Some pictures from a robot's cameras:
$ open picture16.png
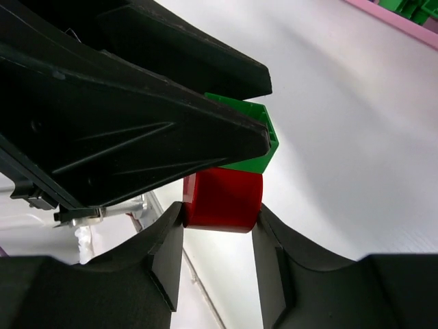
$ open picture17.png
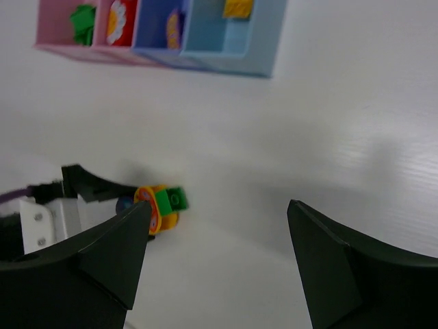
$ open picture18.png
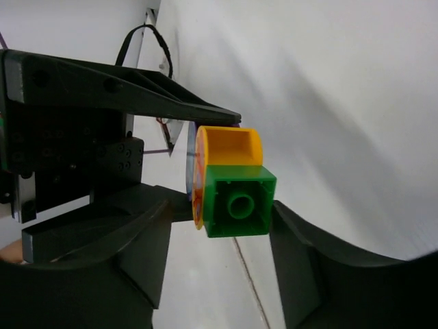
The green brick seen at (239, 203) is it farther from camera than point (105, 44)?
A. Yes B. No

B

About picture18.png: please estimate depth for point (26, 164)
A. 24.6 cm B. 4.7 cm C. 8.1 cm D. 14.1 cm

D

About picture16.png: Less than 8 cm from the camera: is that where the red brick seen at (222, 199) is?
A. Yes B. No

B

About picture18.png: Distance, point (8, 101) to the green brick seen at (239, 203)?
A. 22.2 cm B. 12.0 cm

B

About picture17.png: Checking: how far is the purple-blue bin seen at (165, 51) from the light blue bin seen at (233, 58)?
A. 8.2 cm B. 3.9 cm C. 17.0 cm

A

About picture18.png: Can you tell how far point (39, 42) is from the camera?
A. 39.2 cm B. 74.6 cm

B

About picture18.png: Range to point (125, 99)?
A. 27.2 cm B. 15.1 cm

B

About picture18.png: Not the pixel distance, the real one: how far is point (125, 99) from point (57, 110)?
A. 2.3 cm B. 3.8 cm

B

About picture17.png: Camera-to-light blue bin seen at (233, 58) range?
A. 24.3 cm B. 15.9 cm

A

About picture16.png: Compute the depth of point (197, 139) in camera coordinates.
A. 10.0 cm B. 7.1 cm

A

